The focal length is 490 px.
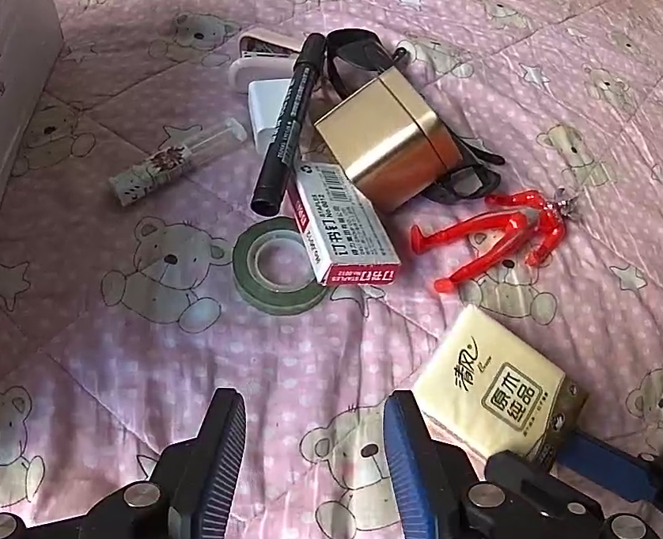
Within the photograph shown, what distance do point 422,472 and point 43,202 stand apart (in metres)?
0.241

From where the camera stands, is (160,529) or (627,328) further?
(627,328)

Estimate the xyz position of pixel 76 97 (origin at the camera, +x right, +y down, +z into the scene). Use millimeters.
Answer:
(-166, -114, 273)

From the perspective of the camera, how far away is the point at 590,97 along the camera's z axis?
357 mm

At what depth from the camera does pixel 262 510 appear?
17.8 cm

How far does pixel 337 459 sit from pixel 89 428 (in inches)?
4.23

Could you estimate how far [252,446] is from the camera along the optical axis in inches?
7.55

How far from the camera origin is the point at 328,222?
8.74 inches

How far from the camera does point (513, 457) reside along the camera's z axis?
172mm

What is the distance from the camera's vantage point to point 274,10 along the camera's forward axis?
1.123ft

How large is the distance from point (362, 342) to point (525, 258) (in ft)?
0.363

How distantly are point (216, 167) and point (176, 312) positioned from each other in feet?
0.289

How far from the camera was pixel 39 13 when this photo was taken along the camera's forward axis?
0.799ft

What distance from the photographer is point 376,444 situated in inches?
7.75

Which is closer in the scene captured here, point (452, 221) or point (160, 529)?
point (160, 529)

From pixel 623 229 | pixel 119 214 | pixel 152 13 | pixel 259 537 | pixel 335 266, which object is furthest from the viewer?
pixel 152 13

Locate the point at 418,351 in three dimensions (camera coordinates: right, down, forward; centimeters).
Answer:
(4.1, 3.8, 22.4)

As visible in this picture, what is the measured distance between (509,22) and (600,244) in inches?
9.50

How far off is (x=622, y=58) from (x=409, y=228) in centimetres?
35.5

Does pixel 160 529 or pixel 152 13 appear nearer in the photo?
pixel 160 529

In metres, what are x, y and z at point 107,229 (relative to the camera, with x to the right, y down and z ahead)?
(-0.115, -0.021, 0.231)

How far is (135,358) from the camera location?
202mm

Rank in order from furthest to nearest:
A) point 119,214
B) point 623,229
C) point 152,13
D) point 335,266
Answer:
point 152,13 → point 623,229 → point 119,214 → point 335,266
